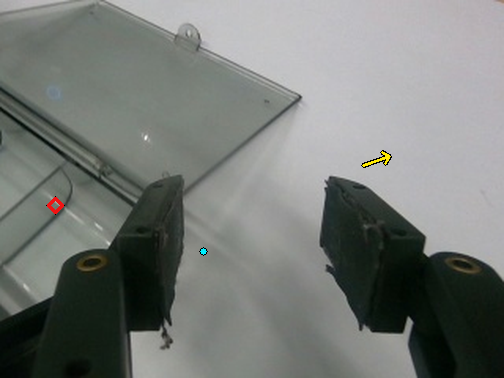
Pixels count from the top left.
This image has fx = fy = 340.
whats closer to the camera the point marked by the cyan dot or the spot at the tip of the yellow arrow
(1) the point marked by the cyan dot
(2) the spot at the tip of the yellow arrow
(1) the point marked by the cyan dot
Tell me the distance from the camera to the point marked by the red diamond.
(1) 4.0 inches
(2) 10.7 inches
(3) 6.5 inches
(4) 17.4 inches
(3) 6.5 inches
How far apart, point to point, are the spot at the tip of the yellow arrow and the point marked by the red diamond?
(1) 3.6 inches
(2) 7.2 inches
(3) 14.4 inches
(2) 7.2 inches
